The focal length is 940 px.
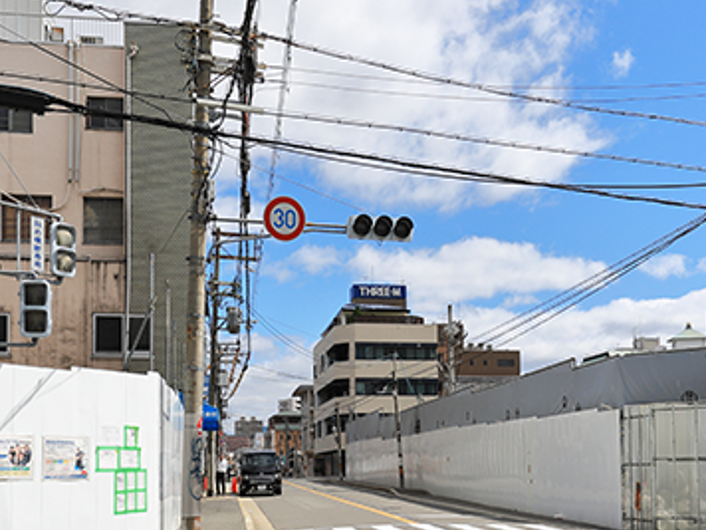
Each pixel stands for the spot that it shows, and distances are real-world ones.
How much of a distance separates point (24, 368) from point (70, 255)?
210 cm

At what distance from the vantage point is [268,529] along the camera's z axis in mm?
24679

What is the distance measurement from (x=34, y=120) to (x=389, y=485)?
37.9m

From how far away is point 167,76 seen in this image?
31740mm

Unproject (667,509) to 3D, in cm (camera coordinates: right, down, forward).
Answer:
(774, 601, 2307)

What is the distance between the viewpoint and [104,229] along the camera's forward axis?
31.2 meters

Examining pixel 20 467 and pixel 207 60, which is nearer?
pixel 20 467

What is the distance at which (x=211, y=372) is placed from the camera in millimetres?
48530

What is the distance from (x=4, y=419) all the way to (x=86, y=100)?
2012 cm

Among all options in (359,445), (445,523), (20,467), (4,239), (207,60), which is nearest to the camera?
(20,467)

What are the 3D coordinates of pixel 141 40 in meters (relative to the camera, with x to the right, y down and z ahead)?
(-7.13, -7.54, 31.72)

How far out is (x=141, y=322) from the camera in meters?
31.0

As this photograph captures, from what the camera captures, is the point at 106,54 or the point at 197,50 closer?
the point at 197,50

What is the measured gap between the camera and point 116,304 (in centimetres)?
2991

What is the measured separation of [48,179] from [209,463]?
17104mm

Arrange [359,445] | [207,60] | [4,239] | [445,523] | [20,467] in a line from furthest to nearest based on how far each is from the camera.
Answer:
[359,445] > [4,239] > [445,523] > [207,60] > [20,467]

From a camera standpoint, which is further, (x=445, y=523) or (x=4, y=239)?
(x=4, y=239)

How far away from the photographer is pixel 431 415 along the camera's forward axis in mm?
51968

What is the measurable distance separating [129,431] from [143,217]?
52.1ft

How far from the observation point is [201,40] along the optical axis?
18.9 m

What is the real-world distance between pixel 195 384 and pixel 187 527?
2.79 metres

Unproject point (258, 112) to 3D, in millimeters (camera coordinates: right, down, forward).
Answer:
(-1550, -2499, 15435)

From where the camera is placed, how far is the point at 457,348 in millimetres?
73007
